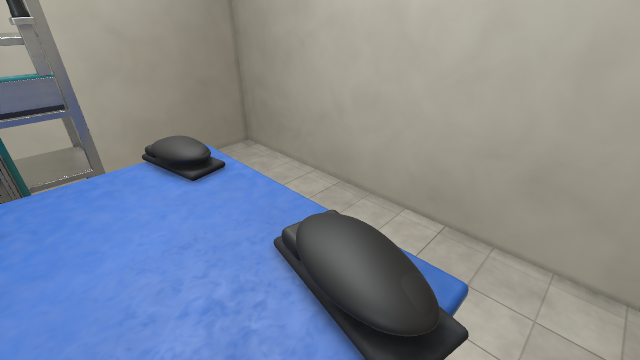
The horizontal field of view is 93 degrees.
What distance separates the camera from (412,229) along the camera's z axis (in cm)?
198.4

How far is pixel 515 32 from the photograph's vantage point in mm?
1393

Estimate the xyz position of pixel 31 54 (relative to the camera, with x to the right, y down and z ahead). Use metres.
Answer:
(-0.956, -0.416, 1.011)

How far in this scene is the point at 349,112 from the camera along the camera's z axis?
2245 millimetres

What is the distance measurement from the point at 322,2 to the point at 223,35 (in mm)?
1170

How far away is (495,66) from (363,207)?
1173 mm

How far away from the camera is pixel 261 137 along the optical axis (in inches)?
125.93

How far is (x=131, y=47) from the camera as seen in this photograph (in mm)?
2331

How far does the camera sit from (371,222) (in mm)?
2052

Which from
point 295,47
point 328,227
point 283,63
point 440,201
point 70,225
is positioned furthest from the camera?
point 283,63

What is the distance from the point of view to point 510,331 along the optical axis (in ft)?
4.429

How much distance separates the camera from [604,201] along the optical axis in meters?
1.382

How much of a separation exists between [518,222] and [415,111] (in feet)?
2.787

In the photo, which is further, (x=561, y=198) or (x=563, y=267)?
(x=563, y=267)

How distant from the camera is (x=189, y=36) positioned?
2.600 m

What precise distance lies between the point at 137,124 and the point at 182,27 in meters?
0.889

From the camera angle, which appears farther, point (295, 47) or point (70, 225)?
point (295, 47)

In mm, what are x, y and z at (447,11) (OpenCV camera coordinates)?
(651, -860, 1558)

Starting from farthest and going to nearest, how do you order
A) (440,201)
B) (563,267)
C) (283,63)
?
(283,63) > (440,201) > (563,267)

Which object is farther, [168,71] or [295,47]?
[168,71]

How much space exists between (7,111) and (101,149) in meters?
1.556

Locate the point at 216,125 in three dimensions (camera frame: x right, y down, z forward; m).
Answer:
(-1.036, -0.546, 3.057)

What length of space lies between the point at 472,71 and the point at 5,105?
193.8 cm
